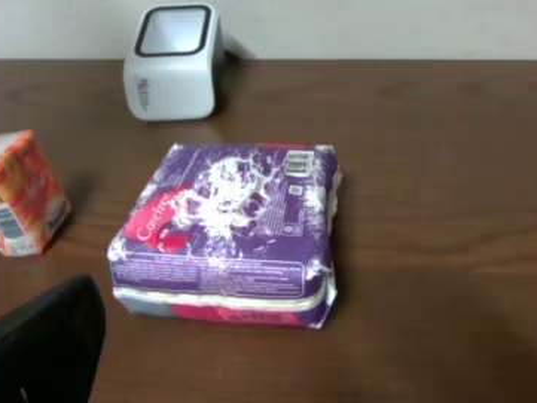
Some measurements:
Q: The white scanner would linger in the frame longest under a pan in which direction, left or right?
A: Left.
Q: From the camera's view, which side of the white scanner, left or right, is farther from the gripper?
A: Left.
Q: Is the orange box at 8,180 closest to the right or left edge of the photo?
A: Left.
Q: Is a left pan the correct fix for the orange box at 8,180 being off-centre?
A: Yes.
